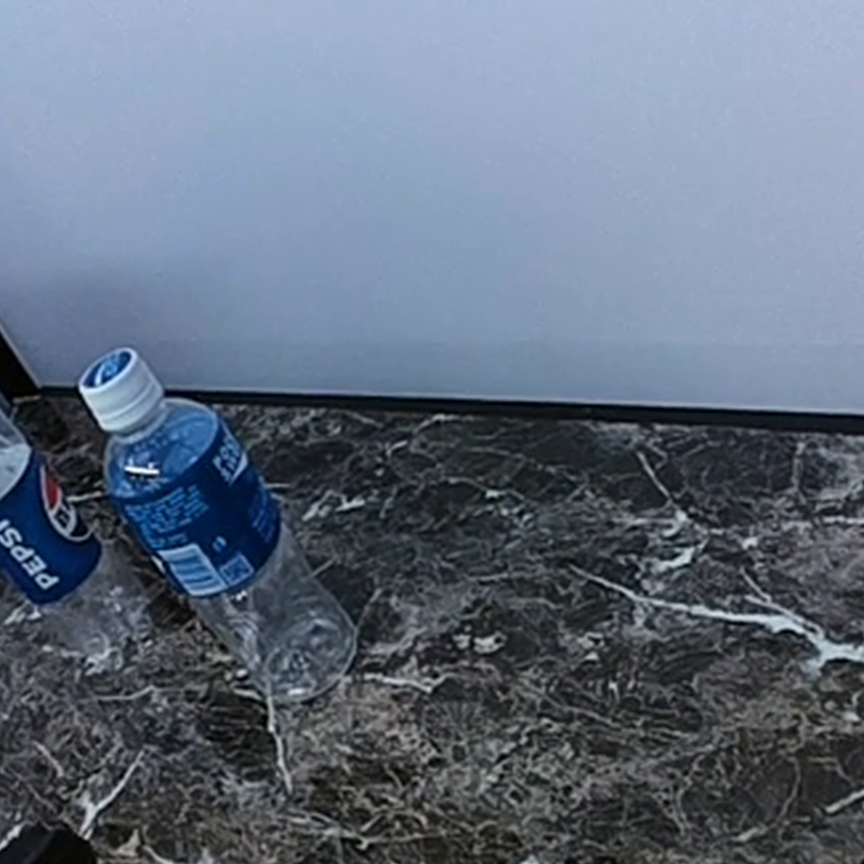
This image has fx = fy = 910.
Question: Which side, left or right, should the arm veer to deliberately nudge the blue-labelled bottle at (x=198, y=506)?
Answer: left

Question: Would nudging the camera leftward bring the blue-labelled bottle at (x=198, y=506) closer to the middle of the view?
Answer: yes

